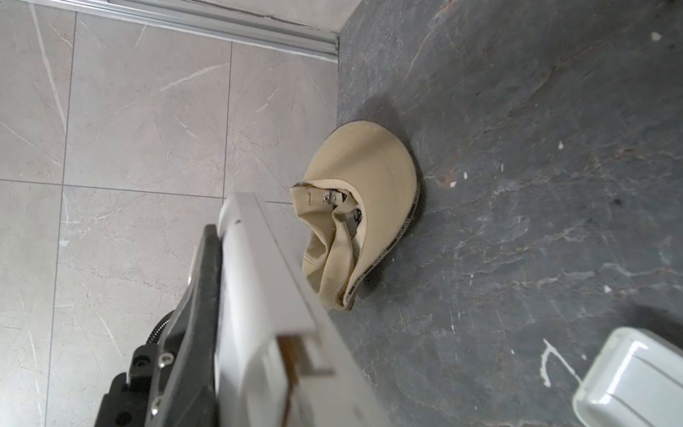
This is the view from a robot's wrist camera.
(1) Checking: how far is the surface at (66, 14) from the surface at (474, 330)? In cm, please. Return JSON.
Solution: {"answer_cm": 68.6}
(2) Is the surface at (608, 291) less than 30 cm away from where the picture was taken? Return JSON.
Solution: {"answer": true}
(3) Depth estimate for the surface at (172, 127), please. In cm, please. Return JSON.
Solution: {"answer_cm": 51.7}
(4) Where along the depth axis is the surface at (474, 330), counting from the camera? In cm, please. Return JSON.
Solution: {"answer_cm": 27.1}
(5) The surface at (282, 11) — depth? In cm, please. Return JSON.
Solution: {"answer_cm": 55.8}
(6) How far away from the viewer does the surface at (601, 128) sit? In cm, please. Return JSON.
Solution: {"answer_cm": 20.5}
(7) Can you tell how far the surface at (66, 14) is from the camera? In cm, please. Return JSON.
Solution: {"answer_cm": 45.4}
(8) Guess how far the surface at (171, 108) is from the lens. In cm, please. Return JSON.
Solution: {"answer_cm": 51.7}
